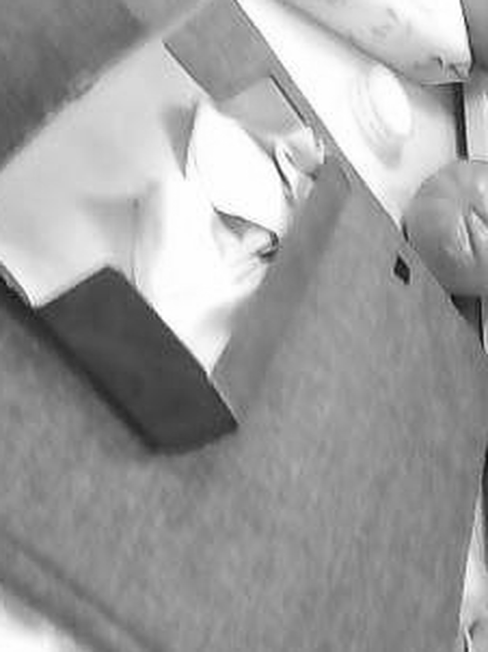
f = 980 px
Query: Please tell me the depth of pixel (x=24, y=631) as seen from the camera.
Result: 281 mm
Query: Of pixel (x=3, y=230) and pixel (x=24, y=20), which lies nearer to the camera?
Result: pixel (x=3, y=230)
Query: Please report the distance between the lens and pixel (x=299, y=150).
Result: 394 mm
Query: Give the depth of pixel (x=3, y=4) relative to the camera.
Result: 331 mm
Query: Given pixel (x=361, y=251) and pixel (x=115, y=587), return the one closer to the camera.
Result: pixel (x=115, y=587)
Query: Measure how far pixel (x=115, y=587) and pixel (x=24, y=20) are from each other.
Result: 186 mm
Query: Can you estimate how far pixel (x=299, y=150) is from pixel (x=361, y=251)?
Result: 69 mm
